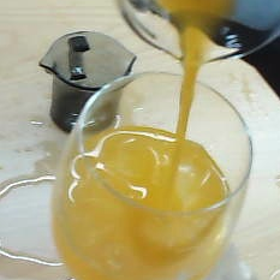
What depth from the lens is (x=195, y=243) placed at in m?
0.219

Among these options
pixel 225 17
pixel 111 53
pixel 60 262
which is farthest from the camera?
pixel 111 53

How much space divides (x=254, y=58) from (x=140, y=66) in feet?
1.029

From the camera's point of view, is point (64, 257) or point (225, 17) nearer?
point (225, 17)

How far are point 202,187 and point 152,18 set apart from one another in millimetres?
89

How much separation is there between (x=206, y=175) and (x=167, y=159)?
1.9cm

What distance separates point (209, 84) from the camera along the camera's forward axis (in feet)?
1.626

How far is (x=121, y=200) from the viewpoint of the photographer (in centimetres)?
21.5

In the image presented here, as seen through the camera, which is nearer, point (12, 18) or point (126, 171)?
point (126, 171)

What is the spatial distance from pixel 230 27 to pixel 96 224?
0.094 metres

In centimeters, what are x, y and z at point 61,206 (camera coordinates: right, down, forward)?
(-3.0, 2.5, 22.6)

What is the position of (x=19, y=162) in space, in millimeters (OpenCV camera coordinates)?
(-84, 16, 418)

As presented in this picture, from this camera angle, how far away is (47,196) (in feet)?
1.331

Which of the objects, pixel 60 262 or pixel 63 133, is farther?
pixel 63 133

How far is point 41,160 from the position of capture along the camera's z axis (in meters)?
0.422

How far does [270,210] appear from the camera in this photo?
0.425 meters

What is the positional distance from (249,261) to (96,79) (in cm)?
17.1

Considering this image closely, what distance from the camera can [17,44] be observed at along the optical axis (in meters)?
0.486

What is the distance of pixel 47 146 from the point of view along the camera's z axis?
0.430 metres

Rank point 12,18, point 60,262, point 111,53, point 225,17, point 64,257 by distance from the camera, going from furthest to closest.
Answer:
point 12,18
point 111,53
point 60,262
point 64,257
point 225,17

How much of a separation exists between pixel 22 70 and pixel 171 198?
271mm

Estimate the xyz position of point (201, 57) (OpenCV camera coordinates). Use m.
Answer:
(0.020, -0.028, 0.181)

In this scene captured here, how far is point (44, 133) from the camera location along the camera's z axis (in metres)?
0.436
